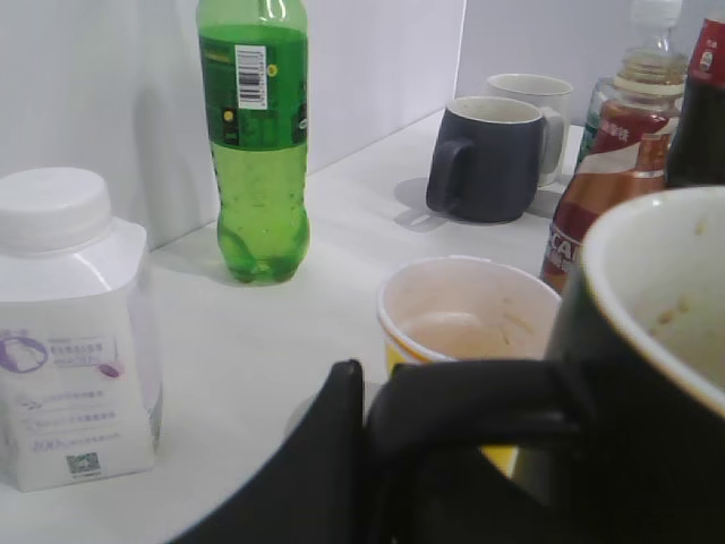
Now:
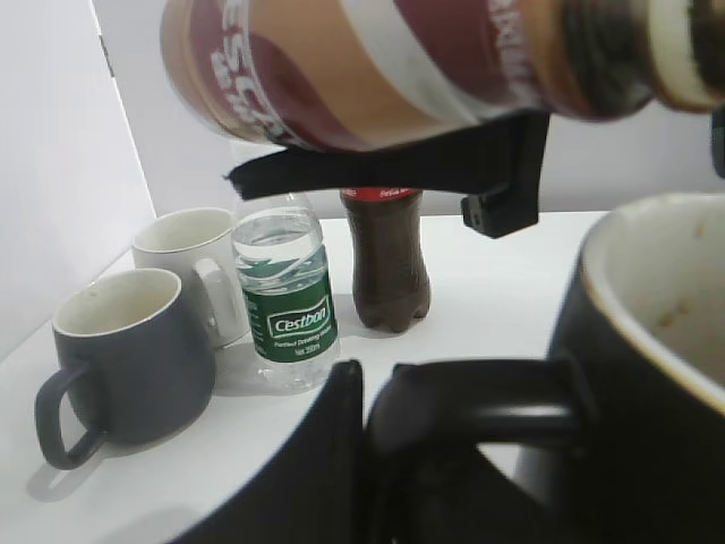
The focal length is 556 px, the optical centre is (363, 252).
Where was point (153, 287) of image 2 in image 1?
[508, 113]
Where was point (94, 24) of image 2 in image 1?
out of view
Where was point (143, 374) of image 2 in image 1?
[501, 165]
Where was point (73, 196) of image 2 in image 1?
[419, 51]
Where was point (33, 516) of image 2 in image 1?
[401, 234]
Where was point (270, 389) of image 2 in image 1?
hidden
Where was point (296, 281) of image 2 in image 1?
hidden
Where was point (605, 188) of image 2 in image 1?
out of view
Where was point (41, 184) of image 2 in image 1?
[408, 32]
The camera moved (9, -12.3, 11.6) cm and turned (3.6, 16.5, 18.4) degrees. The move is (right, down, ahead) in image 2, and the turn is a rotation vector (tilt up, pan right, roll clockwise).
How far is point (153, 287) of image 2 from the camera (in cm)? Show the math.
In image 1: (508, 113)
Lens distortion: small
Without the rotation = (508, 113) rotated by (-3.6, -16.5, -18.4) degrees = (303, 140)
Parallax in x = 303 - 153 = 150 px
Pixels from centre = 303 - 363 = -60 px
Depth = (focal length * move right - pixels from centre * move ahead) / parallax = (556 * 9 - (-60) * 11.6) / 150 = (5004 - (-696)) / 150 = 5700 / 150 = 38.0 cm
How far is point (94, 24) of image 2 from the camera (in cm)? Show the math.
In image 1: out of view, so can't triangulate
Estimated depth: about 60.4 cm
